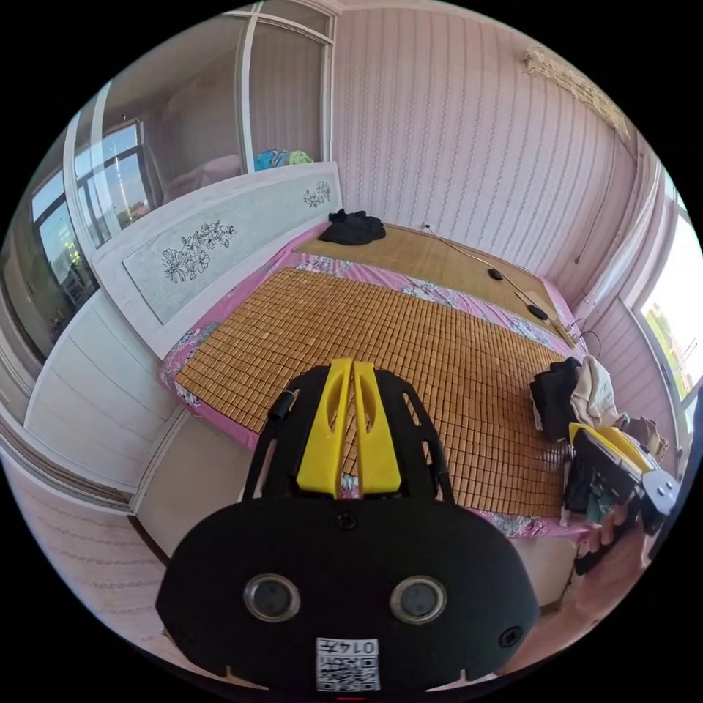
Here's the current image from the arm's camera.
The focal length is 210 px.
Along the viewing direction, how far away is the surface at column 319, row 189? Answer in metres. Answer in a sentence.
I'd estimate 1.635 m.
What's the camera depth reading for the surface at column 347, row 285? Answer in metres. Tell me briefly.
Depth: 1.276 m.
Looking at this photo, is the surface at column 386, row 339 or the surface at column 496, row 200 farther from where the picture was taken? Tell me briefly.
The surface at column 496, row 200, by depth.
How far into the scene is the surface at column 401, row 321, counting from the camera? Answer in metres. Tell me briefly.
Approximately 1.093 m.
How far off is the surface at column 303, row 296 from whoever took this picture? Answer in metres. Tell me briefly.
About 1.187 m from the camera.
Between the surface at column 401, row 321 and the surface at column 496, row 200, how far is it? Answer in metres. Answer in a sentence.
They're about 1.891 m apart.
